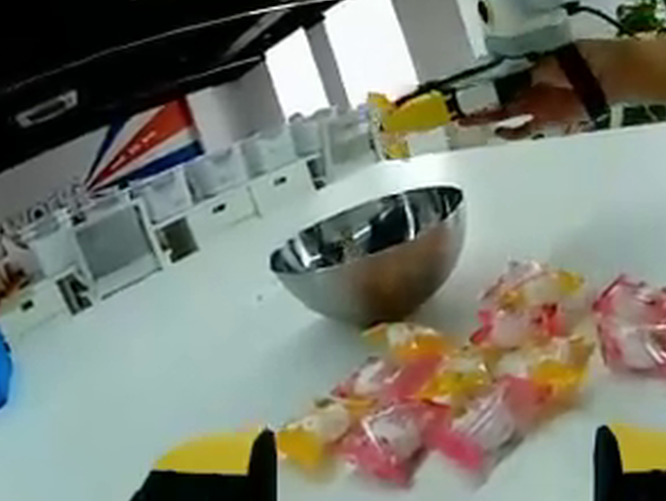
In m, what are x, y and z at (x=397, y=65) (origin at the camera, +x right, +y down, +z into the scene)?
(0.653, -2.009, 4.944)

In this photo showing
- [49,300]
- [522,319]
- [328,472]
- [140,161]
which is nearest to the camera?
[328,472]

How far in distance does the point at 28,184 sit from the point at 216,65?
346.2cm

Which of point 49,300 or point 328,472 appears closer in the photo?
point 328,472

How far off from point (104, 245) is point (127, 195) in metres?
0.281

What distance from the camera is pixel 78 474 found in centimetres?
38.0

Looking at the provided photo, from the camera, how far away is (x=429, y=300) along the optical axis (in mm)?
466

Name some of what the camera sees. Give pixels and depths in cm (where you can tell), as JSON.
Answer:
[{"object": "white table", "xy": [644, 207], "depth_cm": 44.7}, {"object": "steel bowl", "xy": [369, 250]}]

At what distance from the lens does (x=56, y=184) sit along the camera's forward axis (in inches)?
257.03

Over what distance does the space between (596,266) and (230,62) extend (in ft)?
20.446

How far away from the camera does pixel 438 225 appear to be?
0.382 metres

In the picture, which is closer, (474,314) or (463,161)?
(474,314)

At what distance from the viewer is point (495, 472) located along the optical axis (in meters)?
0.232

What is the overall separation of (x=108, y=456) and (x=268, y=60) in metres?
6.164

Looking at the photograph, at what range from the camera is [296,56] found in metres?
5.667

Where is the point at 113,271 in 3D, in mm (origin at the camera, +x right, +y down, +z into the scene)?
(-1148, 127, 2325)

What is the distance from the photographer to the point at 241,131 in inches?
248.00

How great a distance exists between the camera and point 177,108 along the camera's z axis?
6.228 metres
